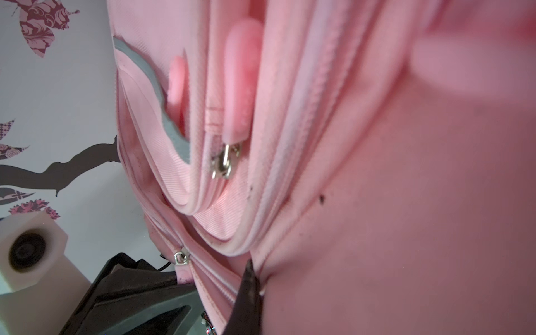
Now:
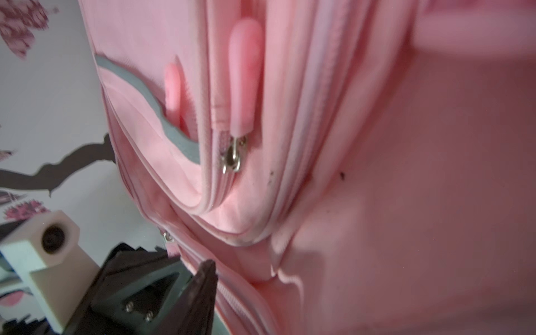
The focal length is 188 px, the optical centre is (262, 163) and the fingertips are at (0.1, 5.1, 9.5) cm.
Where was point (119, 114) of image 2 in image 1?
[129, 97]
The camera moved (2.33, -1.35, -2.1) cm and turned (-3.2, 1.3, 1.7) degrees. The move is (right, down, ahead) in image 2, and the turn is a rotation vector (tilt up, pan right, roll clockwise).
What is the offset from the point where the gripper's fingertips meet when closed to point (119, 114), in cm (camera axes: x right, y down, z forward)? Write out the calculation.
In image 1: (129, 97)
Lens distortion: small
Without the rotation = (129, 97) rotated by (3.2, -1.3, -1.7) degrees = (117, 88)
Disparity in y = 88 − 114 = -26 px
Pixels from centre = 88 − 163 = -75 px
Depth = (focal length × move down − pixels from centre × move ahead) / disparity = (188 × (-1.35) − (-75) × (-2.1)) / (-26) = (-253.8 − 157.5) / (-26) = -411.3 / (-26) = 15.8 cm
Right of the camera ≈ -12.1 cm
Down from the camera ≈ -3.8 cm
Offset = (right, down, depth) − fingertips = (-12.1, -3.8, 15.8) − (0.1, 5.1, 9.5) = (-12.2, -8.9, 6.3) cm
Is that point where the fingertips would close? no
